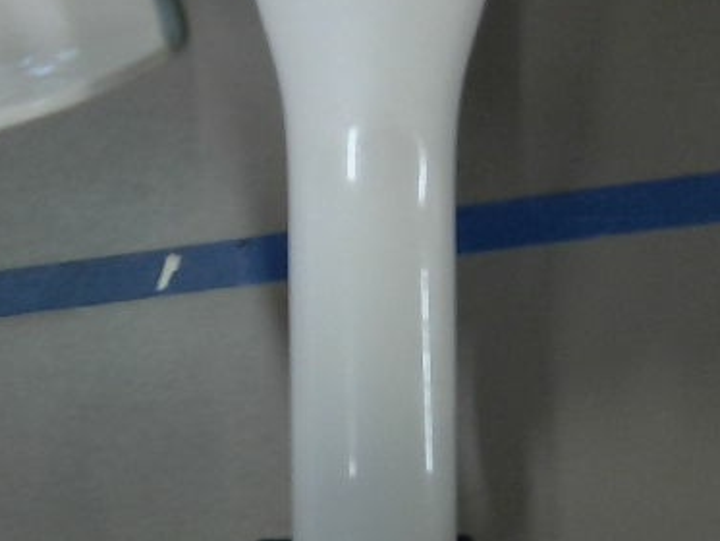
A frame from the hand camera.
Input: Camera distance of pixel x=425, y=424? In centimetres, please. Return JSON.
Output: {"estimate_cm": 12.1}
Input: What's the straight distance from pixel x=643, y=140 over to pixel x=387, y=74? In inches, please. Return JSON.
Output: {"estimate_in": 3.0}
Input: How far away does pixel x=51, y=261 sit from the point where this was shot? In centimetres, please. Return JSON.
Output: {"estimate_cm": 18.0}
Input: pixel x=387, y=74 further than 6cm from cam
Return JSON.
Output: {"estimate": true}
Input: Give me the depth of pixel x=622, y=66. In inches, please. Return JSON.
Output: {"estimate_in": 6.7}
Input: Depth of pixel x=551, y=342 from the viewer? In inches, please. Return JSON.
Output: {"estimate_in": 7.3}
